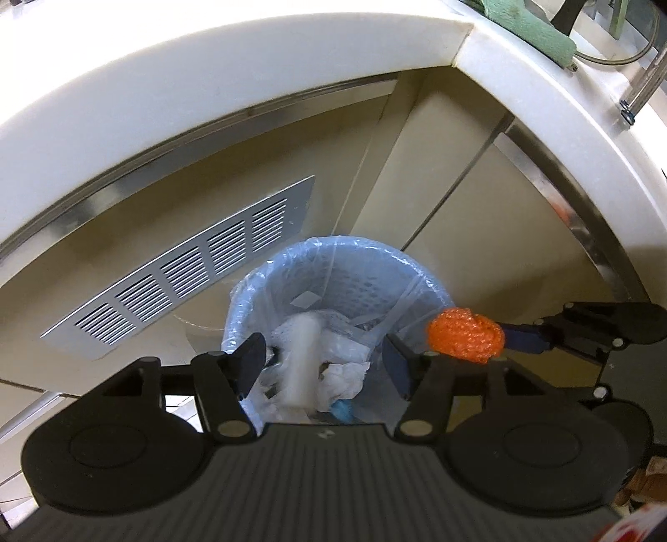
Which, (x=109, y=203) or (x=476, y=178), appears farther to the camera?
(x=476, y=178)

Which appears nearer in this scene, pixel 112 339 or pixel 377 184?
pixel 112 339

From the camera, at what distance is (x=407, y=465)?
4.9 cm

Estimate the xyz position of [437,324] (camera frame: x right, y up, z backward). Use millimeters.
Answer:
(74, -40, -191)

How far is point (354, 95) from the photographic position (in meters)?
0.17

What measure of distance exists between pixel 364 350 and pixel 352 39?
395 millimetres

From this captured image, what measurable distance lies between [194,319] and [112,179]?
204mm

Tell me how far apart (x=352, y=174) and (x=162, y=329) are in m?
0.22

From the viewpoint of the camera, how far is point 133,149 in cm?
8.1

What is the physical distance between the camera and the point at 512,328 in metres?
0.18

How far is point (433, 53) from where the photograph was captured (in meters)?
0.14

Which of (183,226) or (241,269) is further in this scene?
(241,269)

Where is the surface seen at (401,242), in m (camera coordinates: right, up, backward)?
(0.087, 0.024, -0.349)

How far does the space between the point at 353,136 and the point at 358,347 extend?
307mm

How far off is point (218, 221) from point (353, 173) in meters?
0.13

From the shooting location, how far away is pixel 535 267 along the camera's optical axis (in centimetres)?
22.0

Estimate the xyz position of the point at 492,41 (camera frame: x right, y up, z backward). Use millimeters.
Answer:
(102, 136, -132)

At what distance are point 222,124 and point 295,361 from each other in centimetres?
30.6

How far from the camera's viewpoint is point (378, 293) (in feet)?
1.25

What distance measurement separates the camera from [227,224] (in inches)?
7.87

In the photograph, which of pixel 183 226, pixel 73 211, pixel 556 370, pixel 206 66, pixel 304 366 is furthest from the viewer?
pixel 304 366

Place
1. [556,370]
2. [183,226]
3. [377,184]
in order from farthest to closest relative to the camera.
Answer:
[377,184]
[556,370]
[183,226]

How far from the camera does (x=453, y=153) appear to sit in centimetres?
23.3
